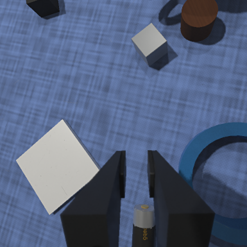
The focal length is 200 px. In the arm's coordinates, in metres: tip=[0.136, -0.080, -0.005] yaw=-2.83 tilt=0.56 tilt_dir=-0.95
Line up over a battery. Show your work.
Battery: at (143, 230)
Going straight down, the gripper lands at: (152, 152)
Error right in the picture: about -0.007 m
Error up in the picture: about -0.067 m
Picture right, in the arm's axes = (cos(yaw), sin(yaw)) = (cos(-2.83), sin(-2.83)) = (-0.952, -0.307)
Picture up, in the arm's axes = (-sin(yaw), cos(yaw)) = (0.307, -0.952)
Move = error right * picture right + error up * picture up = -0.007 * (-0.952, -0.307) + (-0.067) * (0.307, -0.952) = (-0.014, 0.066) m
Goal = tip + move = (0.136, -0.080) + (-0.014, 0.066) = (0.122, -0.014) m
Length of the move = sqrt((-0.014)^2 + 0.066^2) = 0.067 m
Lined up already (within 0.02 m)? 0.067 >= 0.02, so no
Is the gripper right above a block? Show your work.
Block: at (150, 44)
Going straight down, the gripper lands at: (152, 152)
Error right in the picture: about 0.002 m
Error up in the picture: about 0.105 m
Picture right, in the arm's axes = (cos(yaw), sin(yaw)) = (cos(-2.83), sin(-2.83)) = (-0.952, -0.307)
Picture up, in the arm's axes = (-sin(yaw), cos(yaw)) = (0.307, -0.952)
Move = error right * picture right + error up * picture up = 0.002 * (-0.952, -0.307) + 0.105 * (0.307, -0.952) = (0.030, -0.101) m
Goal = tip + move = (0.136, -0.080) + (0.030, -0.101) = (0.166, -0.181) m
Length of the move = sqrt(0.030^2 + (-0.101)^2) = 0.105 m
Lined up (within 0.02 m)? 0.105 >= 0.02, so no
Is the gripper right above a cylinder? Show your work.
Cylinder: at (198, 17)
Going straight down, the gripper lands at: (152, 152)
Error right in the picture: about 0.049 m
Error up in the picture: about 0.126 m
Picture right, in the arm's axes = (cos(yaw), sin(yaw)) = (cos(-2.83), sin(-2.83)) = (-0.952, -0.307)
Picture up, in the arm's axes = (-sin(yaw), cos(yaw)) = (0.307, -0.952)
Move = error right * picture right + error up * picture up = 0.049 * (-0.952, -0.307) + 0.126 * (0.307, -0.952) = (-0.008, -0.135) m
Goal = tip + move = (0.136, -0.080) + (-0.008, -0.135) = (0.128, -0.215) m
Length of the move = sqrt((-0.008)^2 + (-0.135)^2) = 0.135 m
Lined up (within 0.02 m)? 0.135 >= 0.02, so no
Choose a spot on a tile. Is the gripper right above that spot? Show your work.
Tile: at (58, 166)
Going straight down, the gripper lands at: (152, 152)
Error right in the picture: about -0.104 m
Error up in the picture: about -0.015 m
Picture right, in the arm's axes = (cos(yaw), sin(yaw)) = (cos(-2.83), sin(-2.83)) = (-0.952, -0.307)
Picture up, in the arm's axes = (-sin(yaw), cos(yaw)) = (0.307, -0.952)
Move = error right * picture right + error up * picture up = -0.104 * (-0.952, -0.307) + (-0.015) * (0.307, -0.952) = (0.094, 0.046) m
Goal = tip + move = (0.136, -0.080) + (0.094, 0.046) = (0.230, -0.034) m
Length of the move = sqrt(0.094^2 + 0.046^2) = 0.105 m
Lined up (within 0.02 m)? 0.105 >= 0.02, so no
